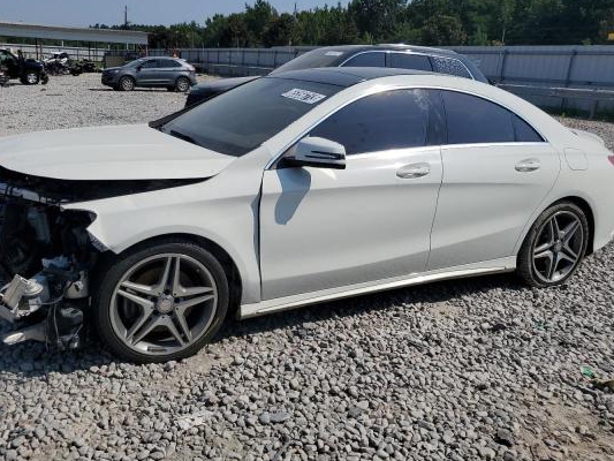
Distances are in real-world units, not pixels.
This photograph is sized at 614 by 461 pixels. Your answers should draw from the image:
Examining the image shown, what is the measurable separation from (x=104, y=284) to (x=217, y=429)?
951mm

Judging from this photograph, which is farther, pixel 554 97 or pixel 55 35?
pixel 55 35

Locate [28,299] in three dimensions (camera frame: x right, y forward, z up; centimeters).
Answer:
(-145, 291, -36)

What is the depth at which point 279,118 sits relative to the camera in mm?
3674

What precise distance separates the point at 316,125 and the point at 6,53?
87.0ft

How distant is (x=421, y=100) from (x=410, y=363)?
5.91ft

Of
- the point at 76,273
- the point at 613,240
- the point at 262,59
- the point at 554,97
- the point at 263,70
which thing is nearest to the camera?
the point at 76,273

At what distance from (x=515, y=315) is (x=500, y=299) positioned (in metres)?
0.27

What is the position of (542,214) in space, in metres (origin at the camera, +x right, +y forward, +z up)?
(1.84, 4.53, 0.12)

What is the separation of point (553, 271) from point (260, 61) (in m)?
32.7

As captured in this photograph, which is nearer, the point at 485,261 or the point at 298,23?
the point at 485,261

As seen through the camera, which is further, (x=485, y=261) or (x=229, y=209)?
(x=485, y=261)

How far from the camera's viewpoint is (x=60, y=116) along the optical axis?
14059 millimetres

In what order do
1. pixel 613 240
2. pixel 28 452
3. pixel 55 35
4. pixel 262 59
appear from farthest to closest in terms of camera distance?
pixel 55 35, pixel 262 59, pixel 613 240, pixel 28 452

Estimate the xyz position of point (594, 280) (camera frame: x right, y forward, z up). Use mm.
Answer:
(2454, 4959, -426)

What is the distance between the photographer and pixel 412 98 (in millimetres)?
3976

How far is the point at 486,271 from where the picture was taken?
4.40 metres

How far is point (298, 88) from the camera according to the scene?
4.02 m

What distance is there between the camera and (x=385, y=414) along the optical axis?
2965 mm

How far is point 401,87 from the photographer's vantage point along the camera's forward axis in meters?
3.95

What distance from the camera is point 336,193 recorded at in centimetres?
349

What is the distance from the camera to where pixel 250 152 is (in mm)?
3355

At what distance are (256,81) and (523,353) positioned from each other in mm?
2844
